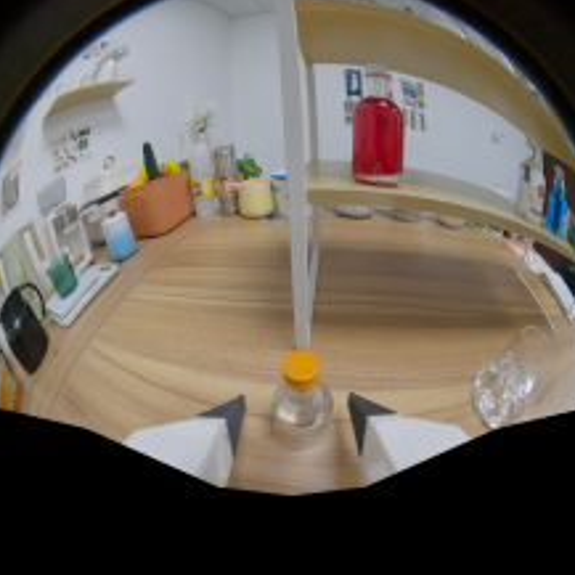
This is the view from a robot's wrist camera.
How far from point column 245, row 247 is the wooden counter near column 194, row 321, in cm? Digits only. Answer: 20.1
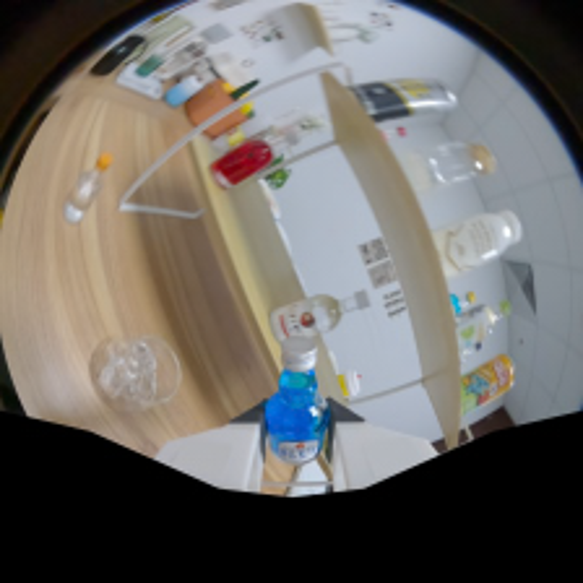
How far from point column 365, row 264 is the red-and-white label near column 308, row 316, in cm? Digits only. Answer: 185.9
